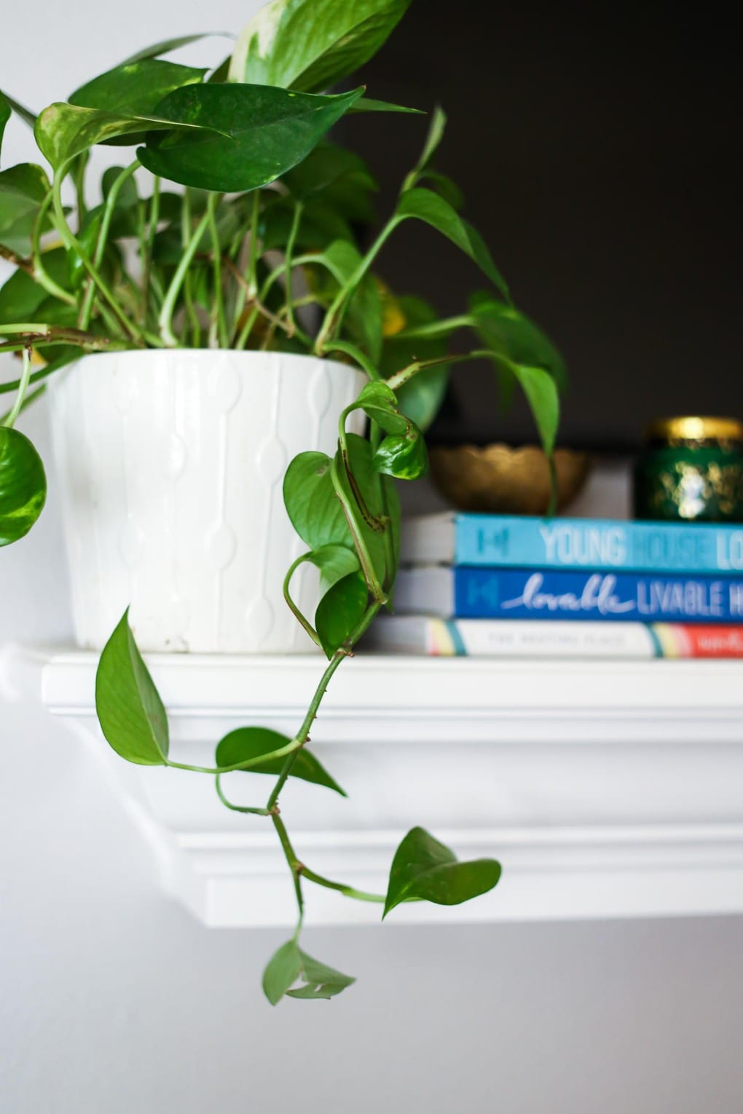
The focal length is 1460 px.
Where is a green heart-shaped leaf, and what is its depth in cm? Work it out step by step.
Position in the image: (242, 136)
Opposite edges: (139, 156), (360, 96)
Span in the image = sqrt((360 - 139)^2 + (156 - 96)^2) = 229 px
Real span ≈ 9.4 cm
Depth = focal length * real span / span in the image = 1460 * 9.4 / 229 = 59.9 cm
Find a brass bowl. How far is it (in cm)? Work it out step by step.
Position in the image: (506, 477)
Opposite edges: (431, 476), (585, 479)
Span in the image = sqrt((585 - 431)^2 + (479 - 476)^2) = 154 px
Real span ≈ 9.8 cm
Depth = focal length * real span / span in the image = 1460 * 9.8 / 154 = 92.9 cm
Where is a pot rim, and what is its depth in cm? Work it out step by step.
Position in the image: (198, 354)
Opposite edges: (46, 381), (361, 368)
Span in the image = sqrt((361 - 46)^2 + (381 - 368)^2) = 315 px
Real span ≈ 15.2 cm
Depth = focal length * real span / span in the image = 1460 * 15.2 / 315 = 70.5 cm
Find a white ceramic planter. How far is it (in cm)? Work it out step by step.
Position in the image: (189, 493)
Opposite edges: (165, 649), (212, 352)
Span in the image = sqrt((212 - 165)^2 + (649 - 352)^2) = 301 px
Real span ≈ 14.6 cm
Depth = focal length * real span / span in the image = 1460 * 14.6 / 301 = 70.8 cm
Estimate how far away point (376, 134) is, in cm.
96.6
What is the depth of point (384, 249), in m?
0.970
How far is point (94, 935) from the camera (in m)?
0.900
